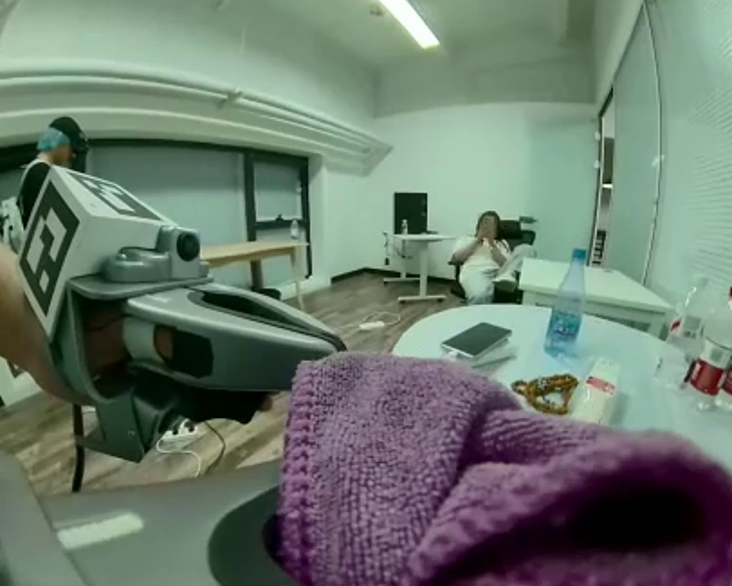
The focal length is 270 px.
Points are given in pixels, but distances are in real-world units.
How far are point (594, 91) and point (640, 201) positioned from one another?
2275 mm

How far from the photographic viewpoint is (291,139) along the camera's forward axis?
10.025 feet

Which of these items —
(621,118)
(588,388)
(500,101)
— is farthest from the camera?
(500,101)

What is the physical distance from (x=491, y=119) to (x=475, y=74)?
0.69 metres

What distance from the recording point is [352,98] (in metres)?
3.42

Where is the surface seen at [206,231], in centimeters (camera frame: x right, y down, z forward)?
(-176.4, -68.0, 279.8)

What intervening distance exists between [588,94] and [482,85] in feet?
4.36

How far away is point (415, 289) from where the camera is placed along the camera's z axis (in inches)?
148.65

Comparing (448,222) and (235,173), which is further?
(448,222)

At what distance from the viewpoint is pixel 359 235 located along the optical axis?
441.0 centimetres

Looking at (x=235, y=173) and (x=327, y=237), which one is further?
(x=327, y=237)

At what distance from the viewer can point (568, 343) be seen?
0.48 metres

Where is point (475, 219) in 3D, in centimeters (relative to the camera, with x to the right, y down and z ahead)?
(142.6, -99.5, 336.6)

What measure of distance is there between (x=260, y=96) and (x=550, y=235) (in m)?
3.43

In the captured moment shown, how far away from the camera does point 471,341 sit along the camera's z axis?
503 mm

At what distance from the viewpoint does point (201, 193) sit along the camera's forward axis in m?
2.66

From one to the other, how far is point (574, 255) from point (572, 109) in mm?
3444

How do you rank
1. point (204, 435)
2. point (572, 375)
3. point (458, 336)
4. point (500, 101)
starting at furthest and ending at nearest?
point (500, 101)
point (204, 435)
point (458, 336)
point (572, 375)

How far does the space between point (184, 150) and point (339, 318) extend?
7.854 ft

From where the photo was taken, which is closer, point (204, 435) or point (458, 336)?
point (458, 336)

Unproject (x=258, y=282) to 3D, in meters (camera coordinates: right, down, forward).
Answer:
(-1.284, -0.134, 3.184)

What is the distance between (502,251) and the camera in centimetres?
201.9

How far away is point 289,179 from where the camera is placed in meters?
3.55
